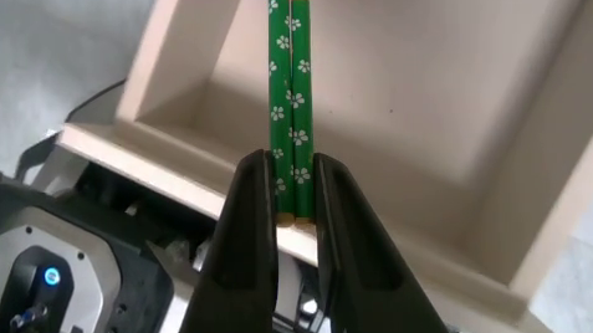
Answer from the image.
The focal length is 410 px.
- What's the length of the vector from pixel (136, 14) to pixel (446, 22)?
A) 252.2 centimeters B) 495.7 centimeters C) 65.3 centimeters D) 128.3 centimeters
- C) 65.3 centimeters
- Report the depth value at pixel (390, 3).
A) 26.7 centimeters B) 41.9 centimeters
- B) 41.9 centimeters
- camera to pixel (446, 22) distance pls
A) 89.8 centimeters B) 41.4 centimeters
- B) 41.4 centimeters
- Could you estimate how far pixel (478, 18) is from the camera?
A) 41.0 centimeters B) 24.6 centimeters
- A) 41.0 centimeters
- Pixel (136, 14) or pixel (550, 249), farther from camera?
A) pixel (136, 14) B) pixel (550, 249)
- A) pixel (136, 14)
